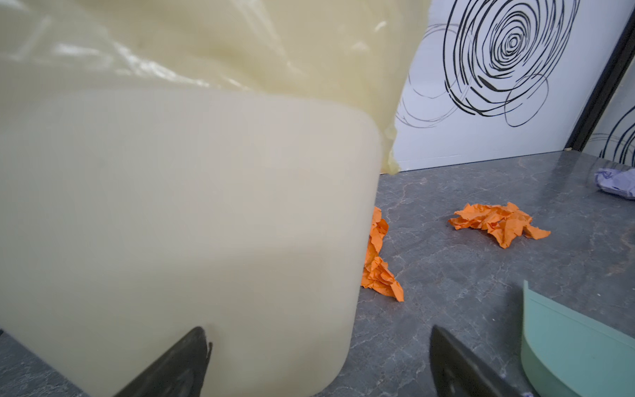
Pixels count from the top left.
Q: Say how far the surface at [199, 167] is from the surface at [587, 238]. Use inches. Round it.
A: About 20 in
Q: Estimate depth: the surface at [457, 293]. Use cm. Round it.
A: About 27 cm
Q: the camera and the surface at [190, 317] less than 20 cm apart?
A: Yes
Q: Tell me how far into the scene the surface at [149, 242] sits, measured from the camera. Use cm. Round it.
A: About 8 cm
